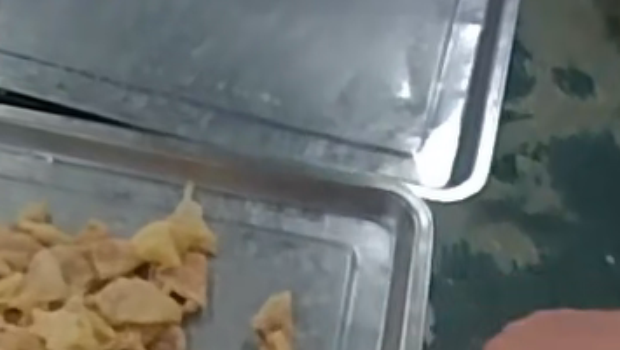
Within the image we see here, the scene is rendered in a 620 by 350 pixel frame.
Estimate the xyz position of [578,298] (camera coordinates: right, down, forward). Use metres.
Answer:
(0.438, 0.200, 1.671)

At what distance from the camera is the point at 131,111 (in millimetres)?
741

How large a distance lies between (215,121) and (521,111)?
1.35 metres

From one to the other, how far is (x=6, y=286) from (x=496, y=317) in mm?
1107

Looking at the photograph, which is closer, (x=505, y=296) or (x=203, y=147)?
(x=203, y=147)

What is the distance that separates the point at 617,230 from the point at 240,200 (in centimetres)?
132.0

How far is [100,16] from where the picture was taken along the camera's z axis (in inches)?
32.09

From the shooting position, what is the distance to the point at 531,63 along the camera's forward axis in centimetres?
214.5

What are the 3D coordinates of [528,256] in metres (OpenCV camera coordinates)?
(0.360, 0.133, 1.681)

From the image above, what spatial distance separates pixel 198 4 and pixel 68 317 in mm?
370

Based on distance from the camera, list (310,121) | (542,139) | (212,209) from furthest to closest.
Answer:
(542,139) > (310,121) > (212,209)

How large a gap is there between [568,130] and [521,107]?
101 mm

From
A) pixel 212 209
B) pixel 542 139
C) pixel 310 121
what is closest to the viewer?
pixel 212 209

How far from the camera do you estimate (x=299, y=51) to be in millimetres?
809

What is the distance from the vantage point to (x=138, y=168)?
0.71 m

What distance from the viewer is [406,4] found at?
847 millimetres

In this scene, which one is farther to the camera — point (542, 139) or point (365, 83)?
point (542, 139)

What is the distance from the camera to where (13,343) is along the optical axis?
1.862ft

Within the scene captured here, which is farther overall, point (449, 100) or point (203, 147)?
point (449, 100)

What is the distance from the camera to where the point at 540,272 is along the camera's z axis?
5.433 ft

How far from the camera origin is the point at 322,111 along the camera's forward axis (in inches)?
30.54

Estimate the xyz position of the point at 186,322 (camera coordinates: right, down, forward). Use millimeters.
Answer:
(-82, 97, 644)

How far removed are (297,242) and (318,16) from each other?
0.23 m
